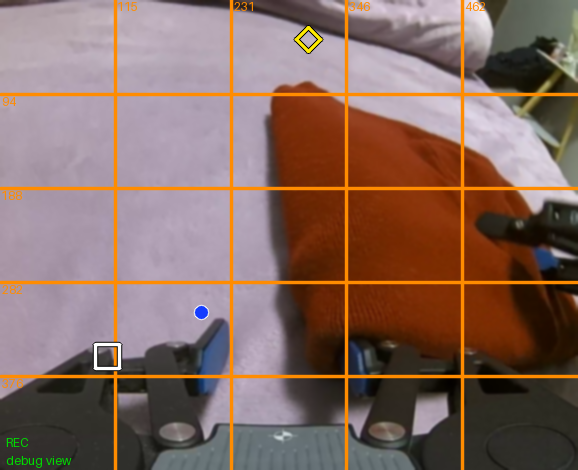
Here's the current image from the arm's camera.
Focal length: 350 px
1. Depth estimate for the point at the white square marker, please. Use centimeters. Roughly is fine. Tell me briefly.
Maybe 9 cm.
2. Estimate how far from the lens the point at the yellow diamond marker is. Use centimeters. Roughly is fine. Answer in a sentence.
I'd say 54 cm.
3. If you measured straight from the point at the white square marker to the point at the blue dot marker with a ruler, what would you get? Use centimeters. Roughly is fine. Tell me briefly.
8 cm or so.
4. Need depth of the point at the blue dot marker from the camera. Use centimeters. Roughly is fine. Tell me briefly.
Estimated at 17 cm.
